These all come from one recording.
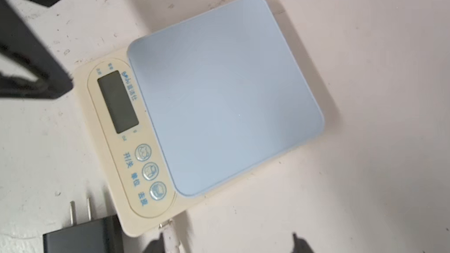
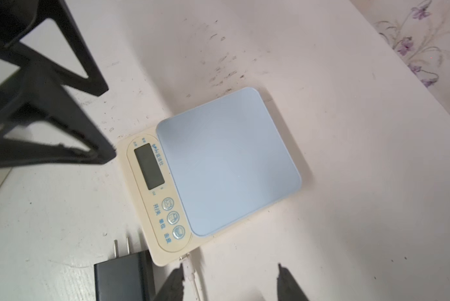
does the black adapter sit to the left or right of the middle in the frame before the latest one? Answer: left
